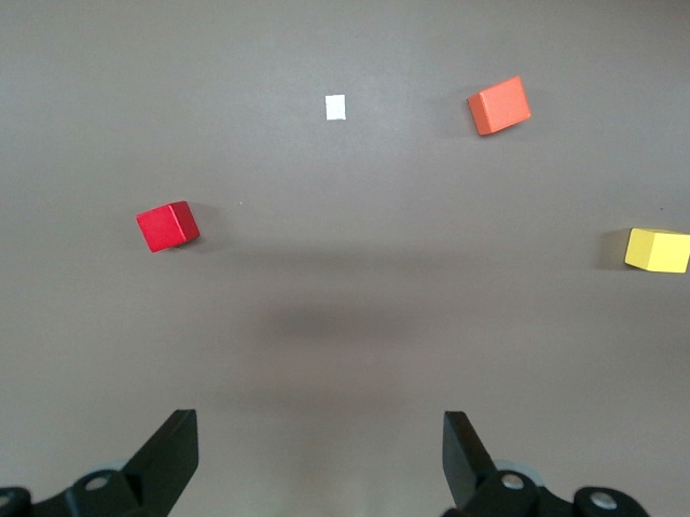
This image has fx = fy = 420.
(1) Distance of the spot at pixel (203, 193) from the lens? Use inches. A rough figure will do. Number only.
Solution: 22
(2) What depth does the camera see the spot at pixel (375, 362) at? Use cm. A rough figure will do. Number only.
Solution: 60
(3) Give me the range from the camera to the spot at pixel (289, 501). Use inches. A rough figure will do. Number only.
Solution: 26
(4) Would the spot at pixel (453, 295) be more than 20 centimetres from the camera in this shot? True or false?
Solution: true
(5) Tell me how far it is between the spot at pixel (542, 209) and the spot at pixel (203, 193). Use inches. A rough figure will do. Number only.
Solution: 18
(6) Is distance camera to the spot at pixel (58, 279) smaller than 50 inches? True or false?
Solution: true
